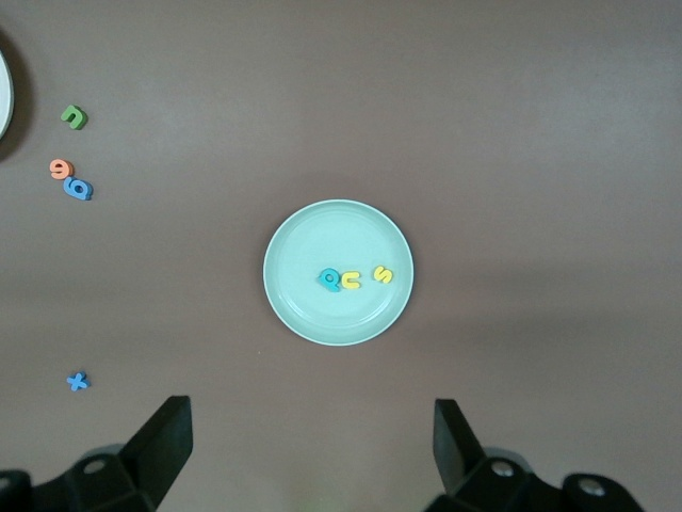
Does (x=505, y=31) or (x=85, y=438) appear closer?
(x=505, y=31)

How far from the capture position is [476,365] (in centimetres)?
59.4

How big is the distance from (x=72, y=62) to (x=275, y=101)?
0.263 meters

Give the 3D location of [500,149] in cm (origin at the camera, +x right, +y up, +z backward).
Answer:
(20.5, 14.1, -53.8)

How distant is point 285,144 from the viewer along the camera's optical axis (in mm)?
539

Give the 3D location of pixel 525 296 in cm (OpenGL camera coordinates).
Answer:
(25.5, -5.4, -57.4)

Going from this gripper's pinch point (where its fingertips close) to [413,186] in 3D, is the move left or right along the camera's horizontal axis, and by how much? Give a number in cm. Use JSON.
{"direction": "right", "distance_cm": 10.4}

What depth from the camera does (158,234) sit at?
0.562 m

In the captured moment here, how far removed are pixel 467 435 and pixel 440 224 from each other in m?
0.456

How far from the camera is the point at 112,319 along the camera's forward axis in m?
0.586

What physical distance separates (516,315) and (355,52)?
414mm

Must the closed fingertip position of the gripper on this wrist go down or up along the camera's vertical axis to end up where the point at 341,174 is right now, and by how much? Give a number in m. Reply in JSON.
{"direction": "up", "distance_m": 0.170}

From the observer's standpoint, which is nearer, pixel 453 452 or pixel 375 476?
pixel 453 452

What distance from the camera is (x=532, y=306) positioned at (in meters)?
0.577

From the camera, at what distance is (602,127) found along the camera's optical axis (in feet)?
1.743

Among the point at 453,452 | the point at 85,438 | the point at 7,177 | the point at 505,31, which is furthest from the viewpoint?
the point at 85,438

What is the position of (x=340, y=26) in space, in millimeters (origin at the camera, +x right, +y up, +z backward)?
(-4, 289, -512)

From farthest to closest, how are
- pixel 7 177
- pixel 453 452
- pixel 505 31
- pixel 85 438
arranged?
pixel 85 438 → pixel 7 177 → pixel 505 31 → pixel 453 452

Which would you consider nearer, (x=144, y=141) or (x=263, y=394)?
(x=144, y=141)

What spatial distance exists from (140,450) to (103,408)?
608 millimetres

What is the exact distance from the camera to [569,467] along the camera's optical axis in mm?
623

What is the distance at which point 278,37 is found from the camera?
0.515 m

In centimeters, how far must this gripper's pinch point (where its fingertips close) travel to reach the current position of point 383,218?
39.3

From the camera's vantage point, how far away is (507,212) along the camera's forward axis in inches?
21.77

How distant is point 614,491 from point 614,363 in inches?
23.84

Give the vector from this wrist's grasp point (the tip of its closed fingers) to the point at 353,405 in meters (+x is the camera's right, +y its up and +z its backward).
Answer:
(0.025, -0.159, -0.443)

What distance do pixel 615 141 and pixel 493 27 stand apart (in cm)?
21.7
